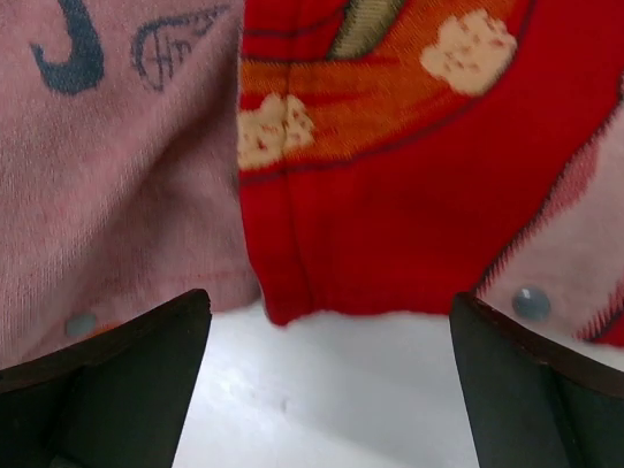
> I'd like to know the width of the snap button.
Approximately 1.4 cm
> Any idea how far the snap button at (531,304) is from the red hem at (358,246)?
Approximately 7.5 cm
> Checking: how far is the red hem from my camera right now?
Approximately 18.1 cm
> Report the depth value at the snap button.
Approximately 18.5 cm
